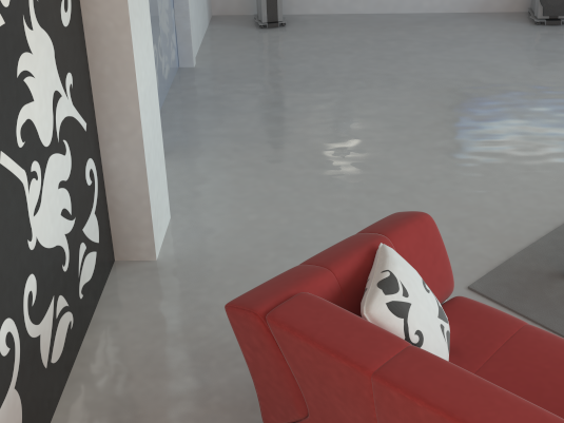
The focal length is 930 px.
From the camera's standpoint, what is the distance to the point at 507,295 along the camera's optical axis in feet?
13.5

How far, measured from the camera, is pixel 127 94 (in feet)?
13.4

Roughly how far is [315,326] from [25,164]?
3.92ft

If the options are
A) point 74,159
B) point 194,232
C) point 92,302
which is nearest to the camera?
point 74,159

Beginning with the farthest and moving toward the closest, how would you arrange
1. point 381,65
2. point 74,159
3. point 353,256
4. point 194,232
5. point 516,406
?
point 381,65 → point 194,232 → point 74,159 → point 353,256 → point 516,406

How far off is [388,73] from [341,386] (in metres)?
4.03

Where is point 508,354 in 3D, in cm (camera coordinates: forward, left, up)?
(318, -77, -48)

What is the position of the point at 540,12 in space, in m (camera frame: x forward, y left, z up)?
(7.19, -2.03, 1.56)

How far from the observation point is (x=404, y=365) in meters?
2.63

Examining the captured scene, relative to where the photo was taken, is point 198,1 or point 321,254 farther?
point 198,1

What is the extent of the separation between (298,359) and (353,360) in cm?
24

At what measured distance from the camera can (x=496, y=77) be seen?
20.8 ft

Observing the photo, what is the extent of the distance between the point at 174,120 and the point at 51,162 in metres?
2.40

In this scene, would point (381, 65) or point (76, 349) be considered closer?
point (76, 349)

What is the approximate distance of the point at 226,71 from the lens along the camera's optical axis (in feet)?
21.6

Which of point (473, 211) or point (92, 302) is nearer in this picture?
point (92, 302)

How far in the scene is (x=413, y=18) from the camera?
7.47 metres

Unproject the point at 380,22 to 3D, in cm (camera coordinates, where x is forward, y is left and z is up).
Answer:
(741, -79, 152)

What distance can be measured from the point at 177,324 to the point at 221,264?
0.48m

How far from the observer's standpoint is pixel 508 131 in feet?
18.3

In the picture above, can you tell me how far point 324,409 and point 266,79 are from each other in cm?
384

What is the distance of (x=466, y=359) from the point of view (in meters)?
3.18

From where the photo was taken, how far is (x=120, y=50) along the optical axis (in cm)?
397
